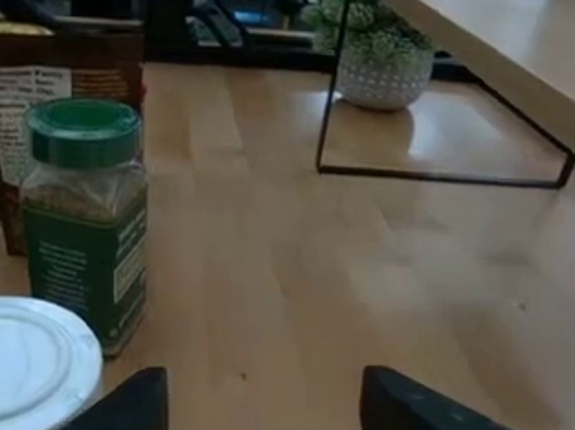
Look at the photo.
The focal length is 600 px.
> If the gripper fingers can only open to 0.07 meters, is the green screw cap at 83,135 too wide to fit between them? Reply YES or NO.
NO.
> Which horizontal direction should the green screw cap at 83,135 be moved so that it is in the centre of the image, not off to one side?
right
